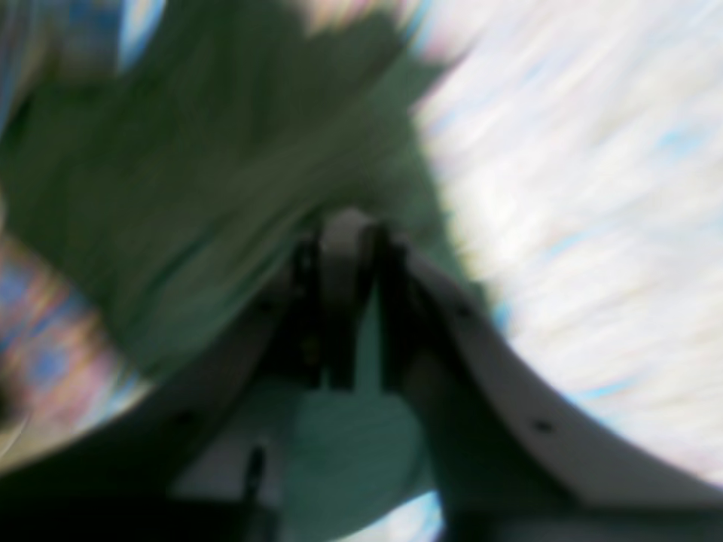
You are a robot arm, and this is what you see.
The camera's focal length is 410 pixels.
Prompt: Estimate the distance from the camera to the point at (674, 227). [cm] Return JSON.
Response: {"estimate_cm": 21.5}

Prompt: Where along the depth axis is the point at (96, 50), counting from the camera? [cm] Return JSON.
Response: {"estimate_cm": 19.1}

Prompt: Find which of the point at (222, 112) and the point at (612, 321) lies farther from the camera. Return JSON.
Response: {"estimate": "point at (612, 321)"}

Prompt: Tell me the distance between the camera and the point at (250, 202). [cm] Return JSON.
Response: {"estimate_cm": 19.2}

